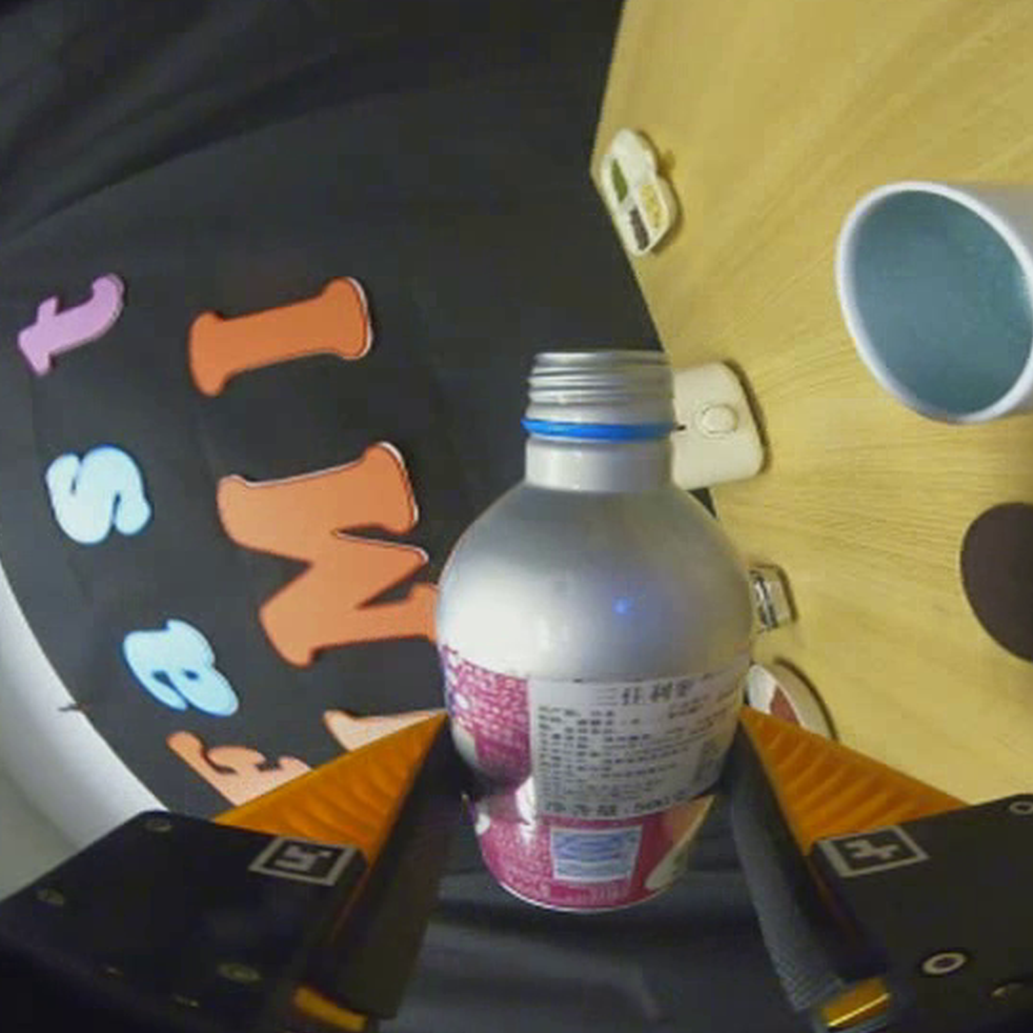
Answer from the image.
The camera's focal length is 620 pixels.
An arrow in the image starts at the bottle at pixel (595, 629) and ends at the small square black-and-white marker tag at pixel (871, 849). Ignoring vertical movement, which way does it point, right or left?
right
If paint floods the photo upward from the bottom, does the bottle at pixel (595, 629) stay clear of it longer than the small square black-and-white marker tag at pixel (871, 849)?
yes
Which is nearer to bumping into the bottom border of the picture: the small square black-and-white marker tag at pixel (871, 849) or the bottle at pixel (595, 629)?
the small square black-and-white marker tag
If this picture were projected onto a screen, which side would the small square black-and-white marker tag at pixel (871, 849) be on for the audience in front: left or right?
right
